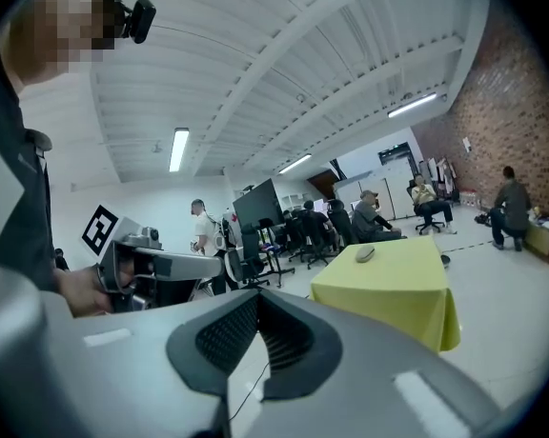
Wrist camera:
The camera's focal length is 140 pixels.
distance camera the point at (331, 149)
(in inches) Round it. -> Approximately 162 inches
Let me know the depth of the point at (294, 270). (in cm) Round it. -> Approximately 264 centimetres
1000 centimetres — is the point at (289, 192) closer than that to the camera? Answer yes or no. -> Yes
